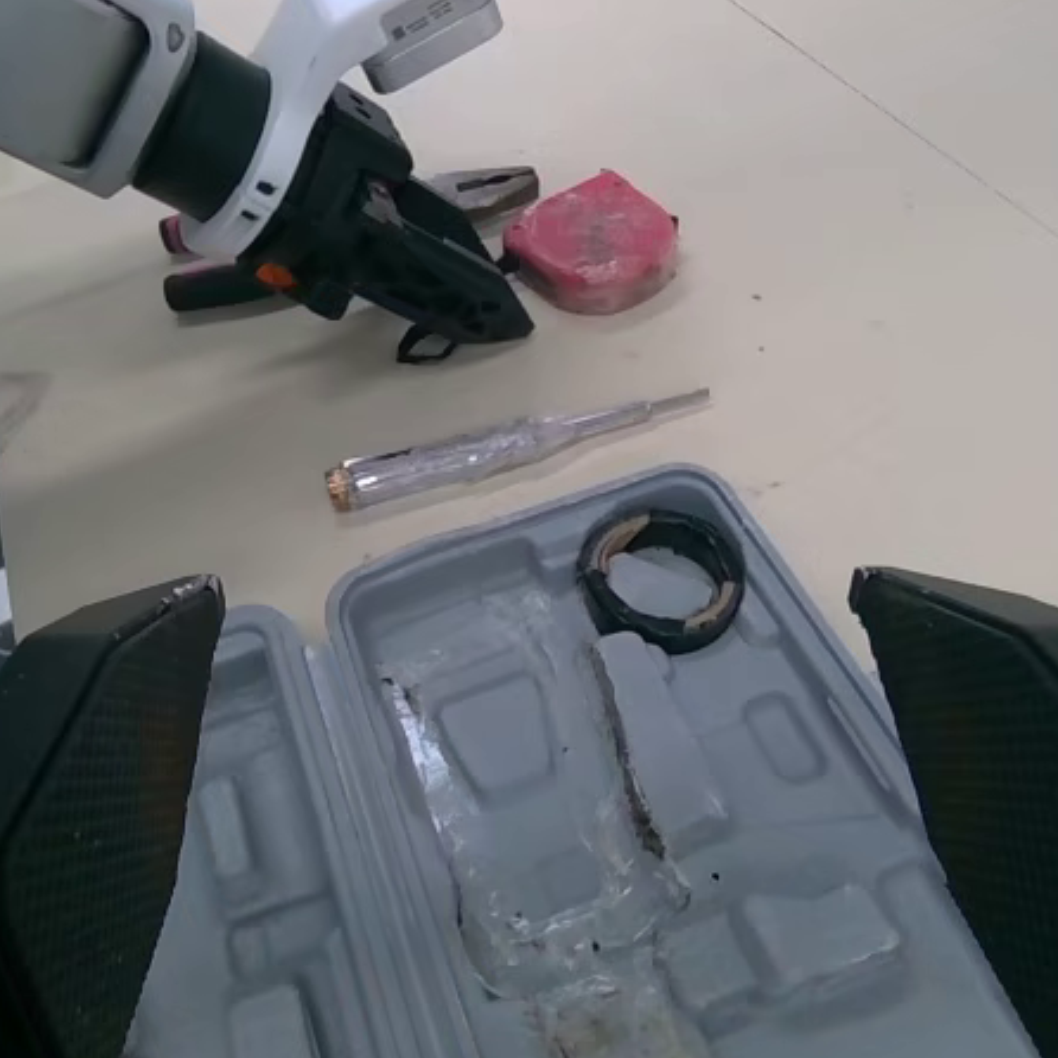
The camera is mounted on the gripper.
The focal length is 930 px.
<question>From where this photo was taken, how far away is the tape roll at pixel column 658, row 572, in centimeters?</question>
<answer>Its depth is about 26.4 centimeters.</answer>
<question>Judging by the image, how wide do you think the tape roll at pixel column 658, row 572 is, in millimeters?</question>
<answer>The tape roll at pixel column 658, row 572: about 45 millimeters.</answer>
